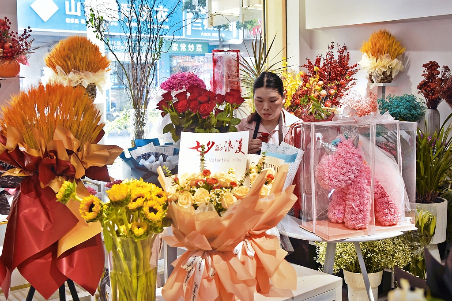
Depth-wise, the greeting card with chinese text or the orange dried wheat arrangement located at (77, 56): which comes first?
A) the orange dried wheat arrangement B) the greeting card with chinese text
B)
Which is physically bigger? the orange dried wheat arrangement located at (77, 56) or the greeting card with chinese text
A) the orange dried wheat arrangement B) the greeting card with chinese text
A)
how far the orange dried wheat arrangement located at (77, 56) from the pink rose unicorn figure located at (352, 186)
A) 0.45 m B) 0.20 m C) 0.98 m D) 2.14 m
D)
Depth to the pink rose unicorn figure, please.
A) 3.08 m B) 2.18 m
A)
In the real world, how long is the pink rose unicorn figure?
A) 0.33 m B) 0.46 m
B)
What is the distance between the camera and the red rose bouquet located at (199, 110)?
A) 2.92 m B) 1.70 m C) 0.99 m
A)
